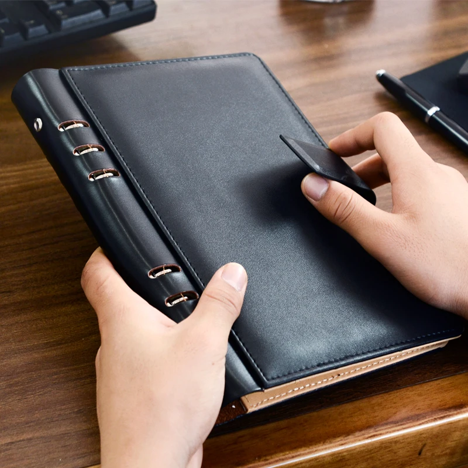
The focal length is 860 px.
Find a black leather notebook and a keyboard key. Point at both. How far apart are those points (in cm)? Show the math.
Black leather notebook: pixel (223, 207), depth ≈ 41.1 cm
Keyboard key: pixel (33, 28), depth ≈ 55.4 cm
Offset in the image plane ≈ 17.4 cm
Depth offset = 55.4 − 41.1 = 14.3 cm
Total distance = √(offset in the image plane² + depth offset²) = √(17.4² + 14.3²) = 22.5 cm
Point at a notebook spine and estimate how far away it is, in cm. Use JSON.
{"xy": [112, 205], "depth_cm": 39.9}
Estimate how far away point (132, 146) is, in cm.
42.5
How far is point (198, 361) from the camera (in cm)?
35.1
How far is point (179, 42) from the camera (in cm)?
62.2
